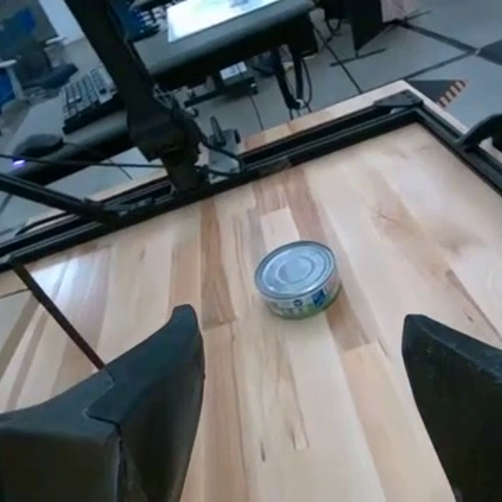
The separation between the fingertips and the tin at [297, 279] measures 348 millimeters.
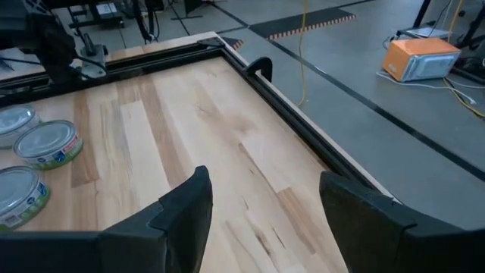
The separation between the fingertips and the green-labelled tin at [48, 146] measures 408 millimeters.
